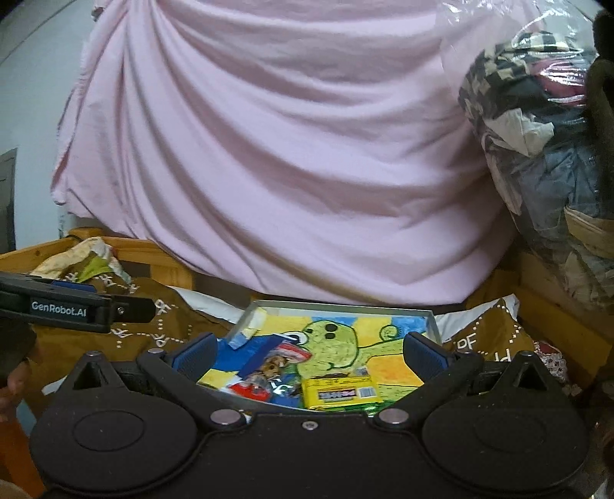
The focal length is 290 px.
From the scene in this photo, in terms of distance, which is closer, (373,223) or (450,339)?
(450,339)

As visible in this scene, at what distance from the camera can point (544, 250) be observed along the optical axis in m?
0.346

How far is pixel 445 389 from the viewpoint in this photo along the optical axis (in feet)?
0.219

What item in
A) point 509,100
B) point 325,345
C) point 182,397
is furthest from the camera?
point 325,345

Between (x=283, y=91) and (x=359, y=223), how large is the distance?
33.3 cm

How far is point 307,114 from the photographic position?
1.761ft

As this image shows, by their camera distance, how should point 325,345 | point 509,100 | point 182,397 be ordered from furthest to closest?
point 325,345 → point 509,100 → point 182,397

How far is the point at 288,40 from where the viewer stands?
0.472 m

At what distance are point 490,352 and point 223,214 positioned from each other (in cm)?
50.8

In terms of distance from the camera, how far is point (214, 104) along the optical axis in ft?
1.657

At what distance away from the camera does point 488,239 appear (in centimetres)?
51.9

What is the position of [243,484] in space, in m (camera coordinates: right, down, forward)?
(-0.011, 0.037, 0.037)

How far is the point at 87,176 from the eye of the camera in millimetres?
554

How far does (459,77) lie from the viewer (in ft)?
1.218

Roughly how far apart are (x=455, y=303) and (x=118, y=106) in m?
0.927

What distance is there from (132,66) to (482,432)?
85.4cm

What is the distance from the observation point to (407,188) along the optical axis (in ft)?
1.692

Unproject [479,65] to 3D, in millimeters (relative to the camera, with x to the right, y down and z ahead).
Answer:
(260, -310, 306)

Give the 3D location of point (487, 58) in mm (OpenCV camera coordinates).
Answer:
(270, -315, 288)

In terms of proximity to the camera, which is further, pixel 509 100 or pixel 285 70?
pixel 285 70

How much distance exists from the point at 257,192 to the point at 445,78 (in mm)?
491

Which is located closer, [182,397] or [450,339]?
[182,397]

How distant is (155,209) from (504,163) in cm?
70.6
